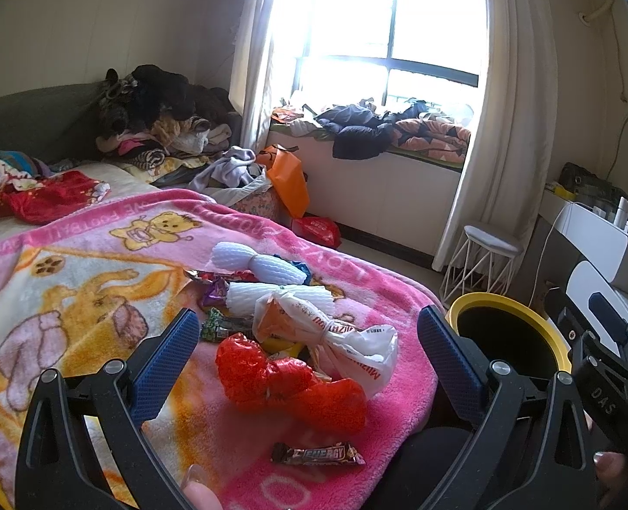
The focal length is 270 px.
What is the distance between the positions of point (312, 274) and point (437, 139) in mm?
1299

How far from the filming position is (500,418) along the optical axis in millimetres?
45

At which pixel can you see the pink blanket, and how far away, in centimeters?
(88,293), 30.9 centimeters

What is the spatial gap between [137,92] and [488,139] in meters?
2.004

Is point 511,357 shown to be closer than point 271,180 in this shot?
Yes

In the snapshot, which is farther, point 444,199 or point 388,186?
point 388,186

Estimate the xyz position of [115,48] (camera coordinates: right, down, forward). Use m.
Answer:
(-1.592, -1.635, 1.189)

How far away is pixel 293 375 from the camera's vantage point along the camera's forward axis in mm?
213

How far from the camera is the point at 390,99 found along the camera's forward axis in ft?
6.353

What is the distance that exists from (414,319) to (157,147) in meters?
1.685

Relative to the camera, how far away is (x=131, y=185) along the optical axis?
855 mm

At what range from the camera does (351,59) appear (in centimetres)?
192.2

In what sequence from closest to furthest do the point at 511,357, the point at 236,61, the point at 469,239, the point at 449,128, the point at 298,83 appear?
the point at 511,357 → the point at 469,239 → the point at 449,128 → the point at 236,61 → the point at 298,83

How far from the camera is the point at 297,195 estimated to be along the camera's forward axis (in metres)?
1.644

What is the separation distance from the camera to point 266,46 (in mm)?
1429

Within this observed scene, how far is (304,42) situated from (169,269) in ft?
8.475

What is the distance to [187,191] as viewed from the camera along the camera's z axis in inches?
29.41

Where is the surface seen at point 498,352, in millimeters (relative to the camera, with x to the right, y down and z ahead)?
(381, 207, 431)
